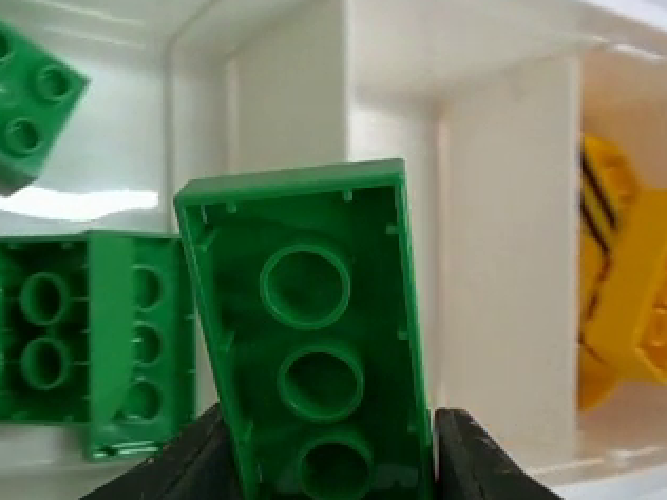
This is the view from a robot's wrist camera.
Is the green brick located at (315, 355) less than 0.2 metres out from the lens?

Yes

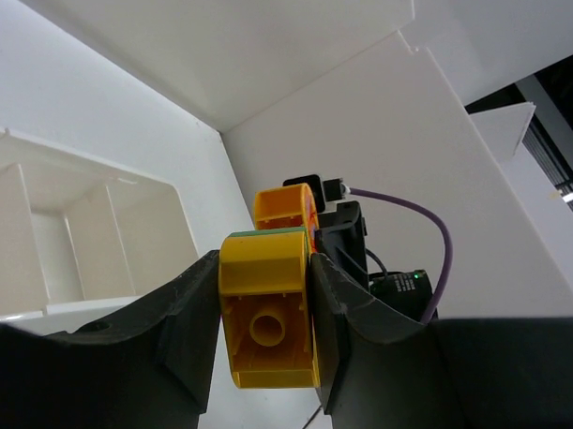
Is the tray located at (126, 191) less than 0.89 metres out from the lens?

Yes

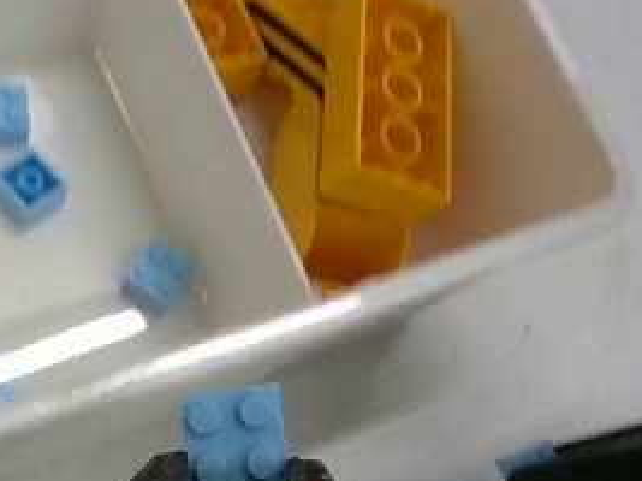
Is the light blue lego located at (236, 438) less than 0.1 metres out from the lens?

No

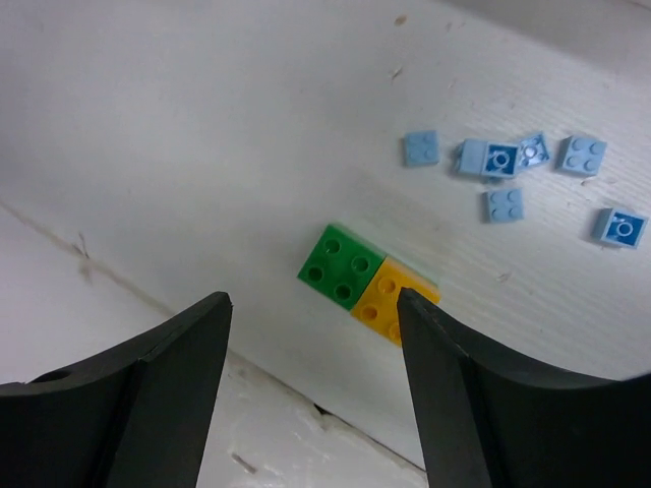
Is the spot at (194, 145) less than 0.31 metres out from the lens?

Yes

